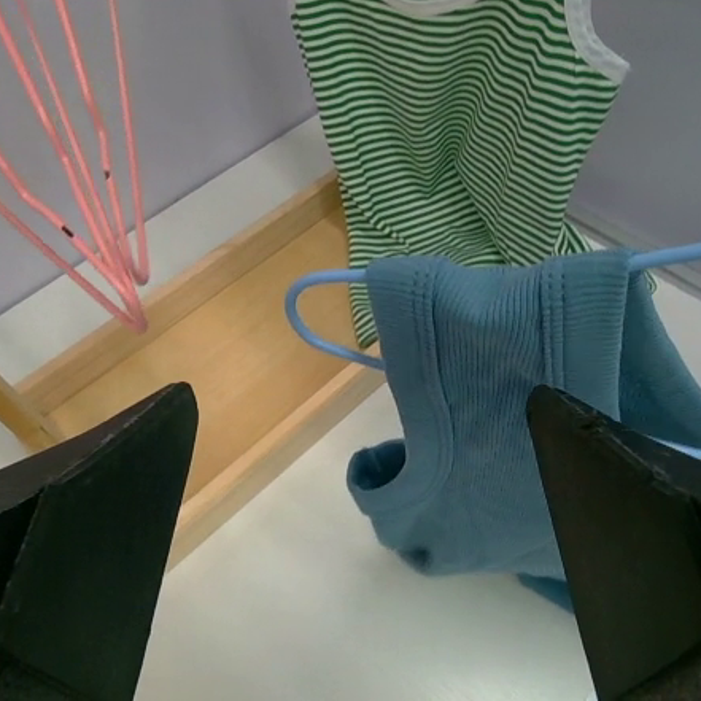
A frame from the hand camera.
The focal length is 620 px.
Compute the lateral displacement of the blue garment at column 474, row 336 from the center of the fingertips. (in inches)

Lining my fingers up with the blue garment at column 474, row 336 takes a sideways move of 1.0 in to the right.

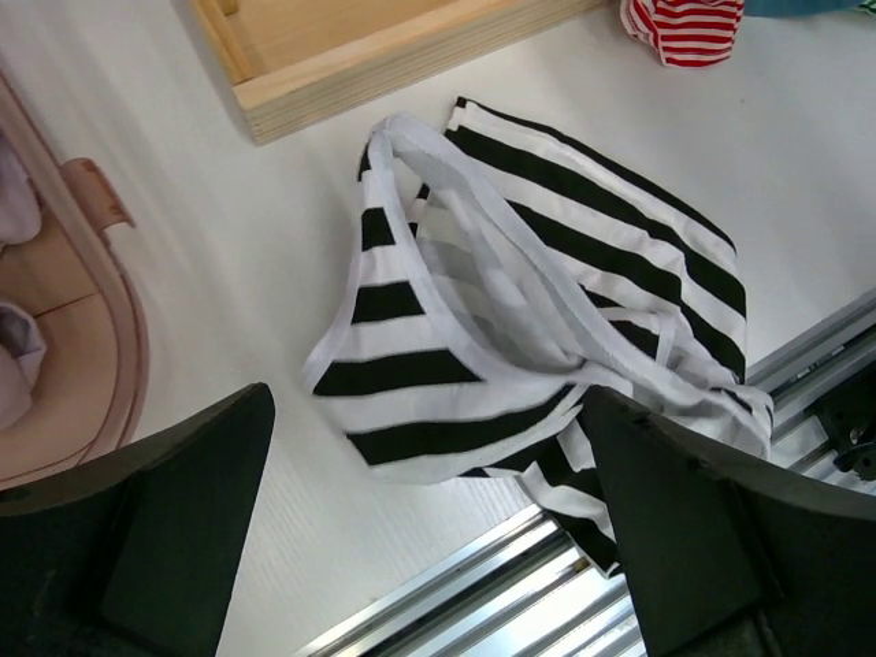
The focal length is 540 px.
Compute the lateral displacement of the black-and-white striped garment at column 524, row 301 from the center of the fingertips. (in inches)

Lining my fingers up with the black-and-white striped garment at column 524, row 301 takes a sideways move of 1.9 in to the right.

